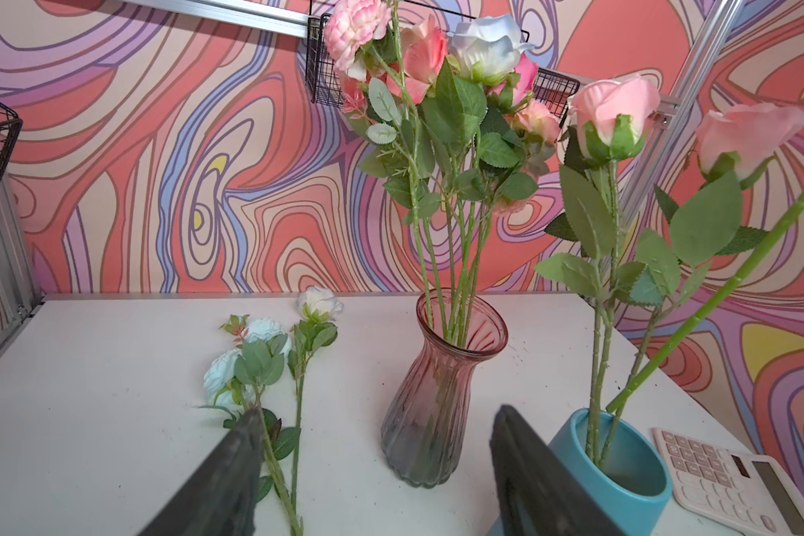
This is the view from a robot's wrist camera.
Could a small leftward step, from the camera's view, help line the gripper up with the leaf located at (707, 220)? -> No.
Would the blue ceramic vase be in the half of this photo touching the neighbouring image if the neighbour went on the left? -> No.
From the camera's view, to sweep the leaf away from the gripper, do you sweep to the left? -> No.
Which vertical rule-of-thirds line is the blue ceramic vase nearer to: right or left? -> Right.
